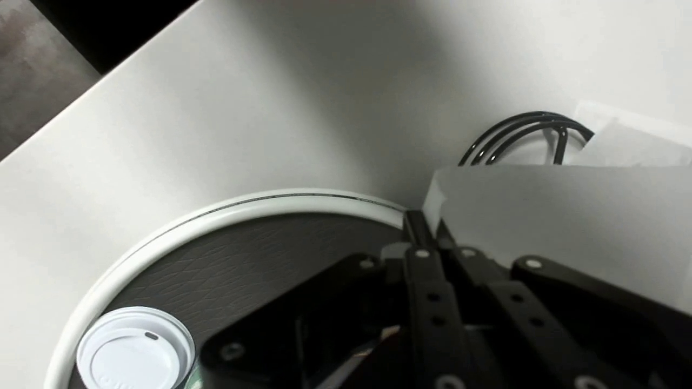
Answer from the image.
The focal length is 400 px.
the spot at 50,198 camera range - 320 mm
distance between the spot at 260,196 and the spot at 163,233 - 85 mm
camera-to-spot at 175,267 distance - 335 mm
straight-line distance the spot at 136,93 to the spot at 488,285 - 309 mm
distance from camera to the spot at 260,196 - 343 mm
